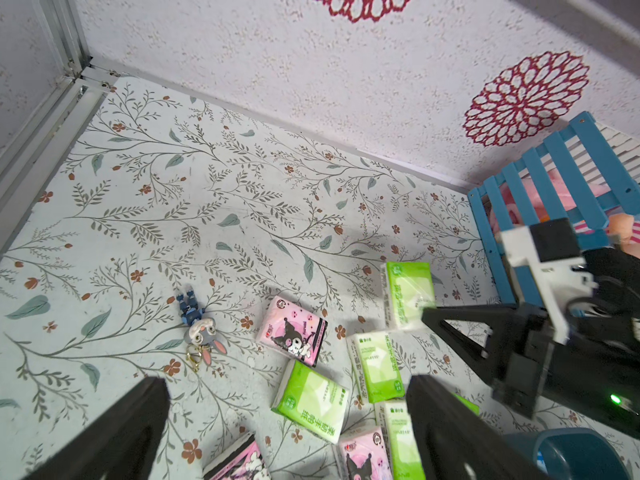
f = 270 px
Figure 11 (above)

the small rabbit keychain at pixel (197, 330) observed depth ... 0.274 metres
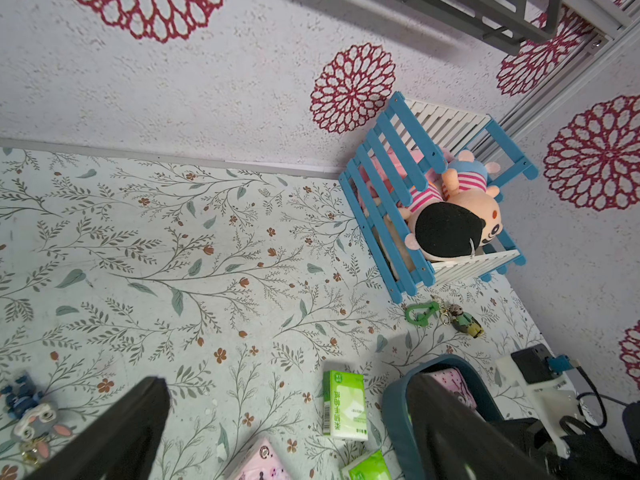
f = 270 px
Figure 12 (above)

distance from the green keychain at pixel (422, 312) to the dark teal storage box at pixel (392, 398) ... 0.199 metres
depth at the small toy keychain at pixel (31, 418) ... 0.228 metres
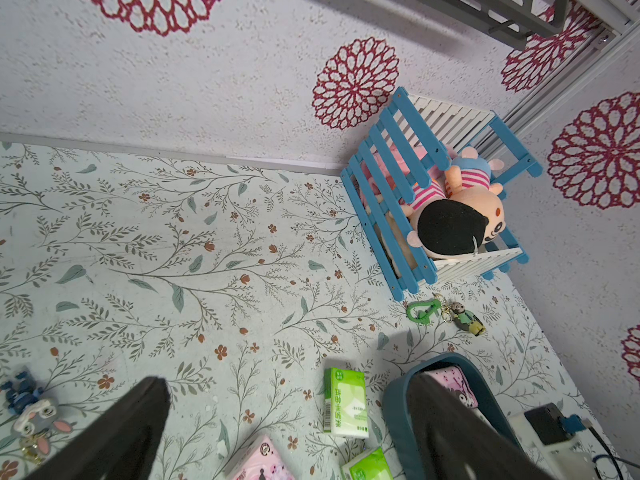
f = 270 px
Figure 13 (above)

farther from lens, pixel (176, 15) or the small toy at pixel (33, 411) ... Pixel (176, 15)
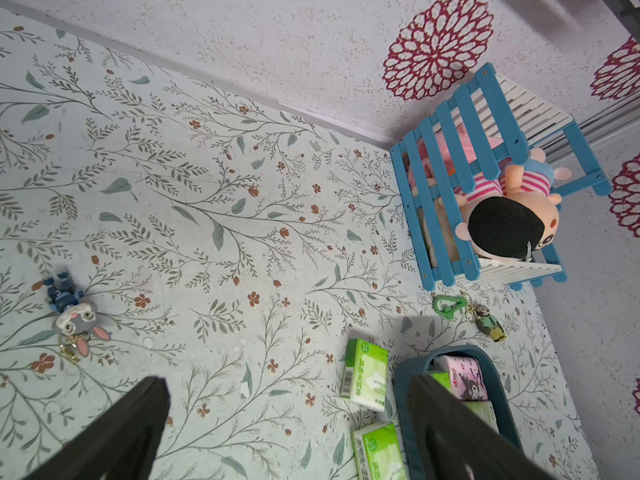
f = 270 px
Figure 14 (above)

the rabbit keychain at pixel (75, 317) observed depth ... 0.226 metres
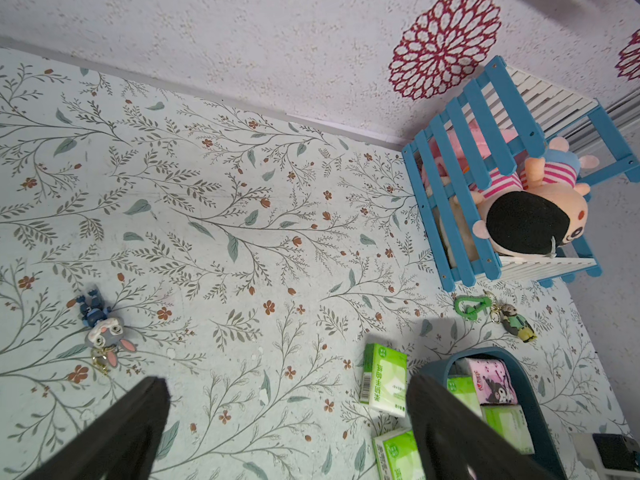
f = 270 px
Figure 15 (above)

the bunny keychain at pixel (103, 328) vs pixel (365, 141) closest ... The bunny keychain at pixel (103, 328)
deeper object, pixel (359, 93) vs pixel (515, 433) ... Pixel (359, 93)
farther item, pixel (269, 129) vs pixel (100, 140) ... Pixel (269, 129)
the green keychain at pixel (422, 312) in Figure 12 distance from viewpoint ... 0.553 metres
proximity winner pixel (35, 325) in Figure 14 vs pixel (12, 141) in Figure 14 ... Pixel (35, 325) in Figure 14
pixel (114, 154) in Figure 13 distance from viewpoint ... 0.422 metres
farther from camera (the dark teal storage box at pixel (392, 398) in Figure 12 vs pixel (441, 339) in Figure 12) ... Pixel (441, 339) in Figure 12
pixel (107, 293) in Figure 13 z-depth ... 0.324 metres
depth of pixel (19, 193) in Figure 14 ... 0.254 metres
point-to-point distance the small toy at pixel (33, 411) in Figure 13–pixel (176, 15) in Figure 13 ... 0.457 metres
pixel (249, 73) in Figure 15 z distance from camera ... 0.457 metres
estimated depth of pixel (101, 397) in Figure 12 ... 0.277 metres
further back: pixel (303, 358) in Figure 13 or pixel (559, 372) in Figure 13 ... Pixel (559, 372) in Figure 13
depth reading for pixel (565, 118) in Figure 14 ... 0.588 metres
